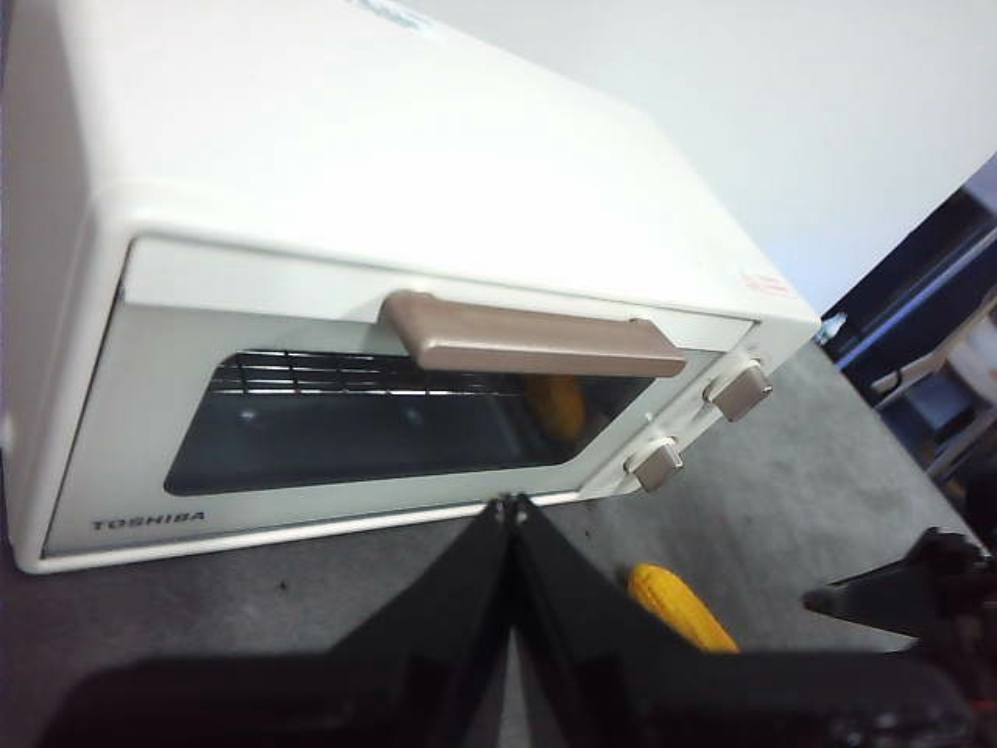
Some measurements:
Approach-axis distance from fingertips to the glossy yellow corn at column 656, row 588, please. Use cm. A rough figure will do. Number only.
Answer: 27
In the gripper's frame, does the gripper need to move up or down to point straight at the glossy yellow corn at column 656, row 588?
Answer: down
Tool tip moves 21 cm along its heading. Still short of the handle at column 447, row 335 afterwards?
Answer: nope
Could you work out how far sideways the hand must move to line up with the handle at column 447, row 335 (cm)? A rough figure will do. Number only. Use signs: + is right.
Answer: -2
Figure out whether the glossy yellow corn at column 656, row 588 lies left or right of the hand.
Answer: right
